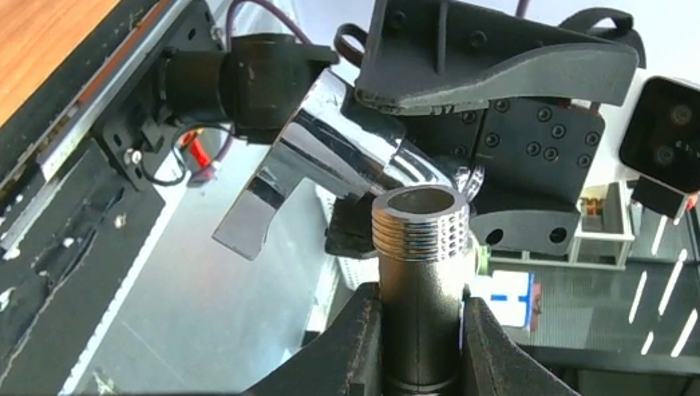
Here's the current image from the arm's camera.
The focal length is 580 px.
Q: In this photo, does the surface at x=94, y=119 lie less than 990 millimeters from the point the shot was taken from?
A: yes
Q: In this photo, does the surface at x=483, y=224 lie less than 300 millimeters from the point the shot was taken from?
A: yes
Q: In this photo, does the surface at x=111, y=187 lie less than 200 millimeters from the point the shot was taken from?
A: no
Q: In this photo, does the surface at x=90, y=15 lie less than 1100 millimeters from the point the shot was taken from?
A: yes
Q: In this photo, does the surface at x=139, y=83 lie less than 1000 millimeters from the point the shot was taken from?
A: yes
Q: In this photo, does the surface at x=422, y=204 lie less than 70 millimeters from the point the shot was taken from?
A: no
